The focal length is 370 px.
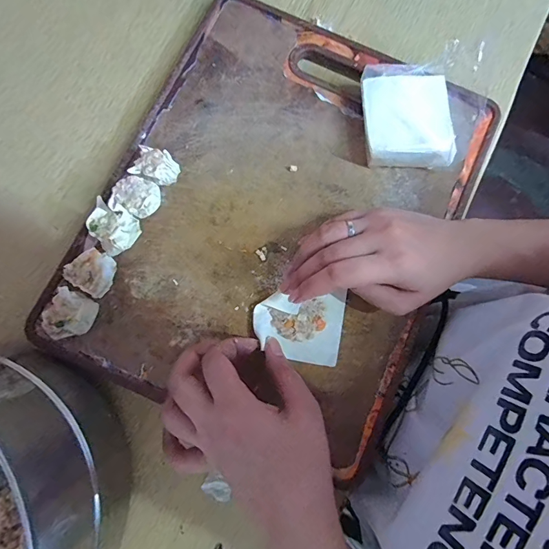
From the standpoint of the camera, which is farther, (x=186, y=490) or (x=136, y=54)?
(x=136, y=54)

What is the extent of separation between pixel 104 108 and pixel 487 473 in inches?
16.79

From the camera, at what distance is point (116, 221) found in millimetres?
303

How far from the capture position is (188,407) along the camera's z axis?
0.844 feet

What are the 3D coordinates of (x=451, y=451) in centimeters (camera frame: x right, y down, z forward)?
(11.1, 11.1, 22.7)

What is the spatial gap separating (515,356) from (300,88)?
0.947 ft

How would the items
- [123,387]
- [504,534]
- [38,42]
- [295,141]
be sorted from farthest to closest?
[38,42], [295,141], [123,387], [504,534]

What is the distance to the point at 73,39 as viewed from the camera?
374 millimetres

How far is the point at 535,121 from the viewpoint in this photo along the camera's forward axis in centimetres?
153.3

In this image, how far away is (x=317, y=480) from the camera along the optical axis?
23.4cm

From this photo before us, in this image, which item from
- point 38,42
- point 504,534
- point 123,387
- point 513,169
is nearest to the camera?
point 504,534

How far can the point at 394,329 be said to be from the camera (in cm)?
31.2

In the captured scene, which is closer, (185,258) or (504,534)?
(504,534)

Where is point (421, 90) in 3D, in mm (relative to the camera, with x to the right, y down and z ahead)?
(132, -164, 320)

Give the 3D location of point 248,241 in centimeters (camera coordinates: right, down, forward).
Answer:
(-2.2, -2.9, 32.2)

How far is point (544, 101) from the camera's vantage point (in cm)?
146.8

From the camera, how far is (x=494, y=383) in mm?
227

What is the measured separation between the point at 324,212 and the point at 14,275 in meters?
0.284

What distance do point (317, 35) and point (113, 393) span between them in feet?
1.235

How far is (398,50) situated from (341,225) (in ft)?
0.763

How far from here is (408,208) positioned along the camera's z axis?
0.328m

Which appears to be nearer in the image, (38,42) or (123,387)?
(123,387)

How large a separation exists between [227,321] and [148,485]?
14.7 centimetres
